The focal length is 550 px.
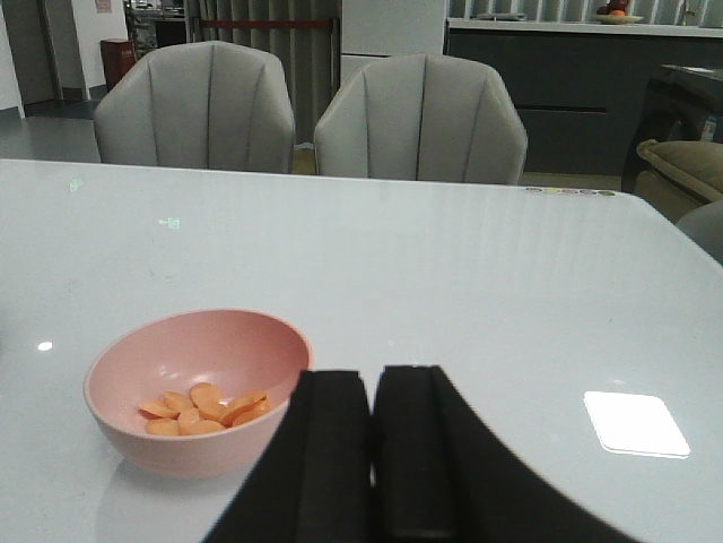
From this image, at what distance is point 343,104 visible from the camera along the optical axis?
4.132ft

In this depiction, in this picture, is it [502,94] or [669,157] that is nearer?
[502,94]

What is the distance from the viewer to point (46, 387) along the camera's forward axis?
1.343ft

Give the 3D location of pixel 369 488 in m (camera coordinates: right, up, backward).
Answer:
(0.002, -0.036, -0.087)

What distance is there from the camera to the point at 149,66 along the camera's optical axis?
53.19 inches

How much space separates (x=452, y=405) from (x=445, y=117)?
4.108ft

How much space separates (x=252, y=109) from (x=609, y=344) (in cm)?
106.2

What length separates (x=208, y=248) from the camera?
64.5 cm

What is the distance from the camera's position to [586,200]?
0.832m

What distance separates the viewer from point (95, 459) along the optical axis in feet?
1.143

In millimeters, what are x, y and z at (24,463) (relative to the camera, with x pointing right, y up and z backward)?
(-205, -126, -344)

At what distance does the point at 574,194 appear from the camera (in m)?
0.859

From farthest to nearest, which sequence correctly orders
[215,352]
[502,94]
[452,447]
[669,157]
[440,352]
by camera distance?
[669,157], [502,94], [440,352], [215,352], [452,447]

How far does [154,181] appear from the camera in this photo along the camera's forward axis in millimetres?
873

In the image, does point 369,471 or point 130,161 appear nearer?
point 369,471

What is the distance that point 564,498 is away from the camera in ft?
0.250

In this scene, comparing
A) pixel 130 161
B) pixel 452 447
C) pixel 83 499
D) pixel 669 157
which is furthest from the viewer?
pixel 669 157

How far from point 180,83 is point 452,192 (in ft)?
2.761

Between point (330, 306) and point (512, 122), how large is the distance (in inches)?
32.41

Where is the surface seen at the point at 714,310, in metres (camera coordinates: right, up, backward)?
(0.346, -0.051, -0.545)

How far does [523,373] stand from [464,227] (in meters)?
0.312

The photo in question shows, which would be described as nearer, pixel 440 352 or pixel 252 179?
pixel 440 352

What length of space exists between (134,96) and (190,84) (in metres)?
0.133
